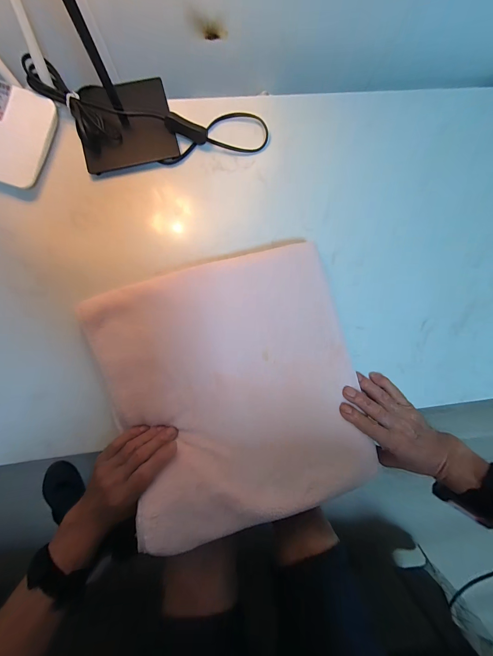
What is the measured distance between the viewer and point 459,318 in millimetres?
411

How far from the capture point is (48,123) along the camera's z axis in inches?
13.81

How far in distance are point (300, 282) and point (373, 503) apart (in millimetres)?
921

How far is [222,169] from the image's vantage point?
0.387m

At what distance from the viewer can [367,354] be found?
0.401 meters

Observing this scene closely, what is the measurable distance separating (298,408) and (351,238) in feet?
0.870

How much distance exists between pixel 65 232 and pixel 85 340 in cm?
15.7

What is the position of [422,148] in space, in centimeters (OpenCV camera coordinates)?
(27.1, -27.6, 40.4)

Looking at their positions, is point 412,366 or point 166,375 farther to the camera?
point 412,366

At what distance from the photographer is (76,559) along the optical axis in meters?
0.306

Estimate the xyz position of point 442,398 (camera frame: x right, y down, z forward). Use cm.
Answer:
(30.2, 11.0, 40.6)

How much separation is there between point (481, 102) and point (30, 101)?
2.181 ft

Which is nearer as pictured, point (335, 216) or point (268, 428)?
point (268, 428)

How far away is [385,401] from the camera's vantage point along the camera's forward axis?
1.213 ft

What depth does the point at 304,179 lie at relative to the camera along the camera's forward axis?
39.6 centimetres

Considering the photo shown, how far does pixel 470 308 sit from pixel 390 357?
0.495 ft

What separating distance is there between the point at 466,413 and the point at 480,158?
0.846 metres

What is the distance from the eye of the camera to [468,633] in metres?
0.539

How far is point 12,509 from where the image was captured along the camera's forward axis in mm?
1042

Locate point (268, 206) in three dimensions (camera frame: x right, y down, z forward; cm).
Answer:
(3.3, -18.5, 39.8)

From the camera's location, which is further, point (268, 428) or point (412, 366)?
point (412, 366)
